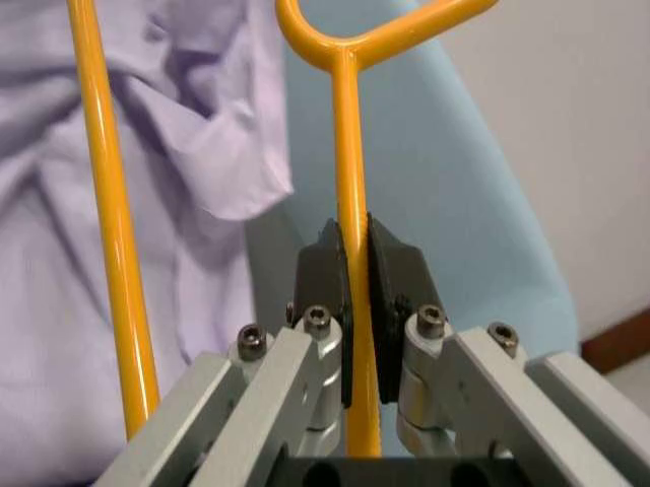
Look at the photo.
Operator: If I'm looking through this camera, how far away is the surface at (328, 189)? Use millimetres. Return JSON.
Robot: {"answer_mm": 636}
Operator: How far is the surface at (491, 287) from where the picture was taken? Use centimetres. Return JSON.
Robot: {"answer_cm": 56}
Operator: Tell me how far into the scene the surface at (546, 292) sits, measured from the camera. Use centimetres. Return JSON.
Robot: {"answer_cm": 53}
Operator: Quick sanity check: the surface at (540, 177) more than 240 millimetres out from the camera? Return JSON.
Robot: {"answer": true}
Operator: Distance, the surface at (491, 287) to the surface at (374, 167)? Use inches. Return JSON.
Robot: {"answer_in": 10}
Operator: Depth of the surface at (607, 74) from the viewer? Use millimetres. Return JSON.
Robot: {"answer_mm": 530}
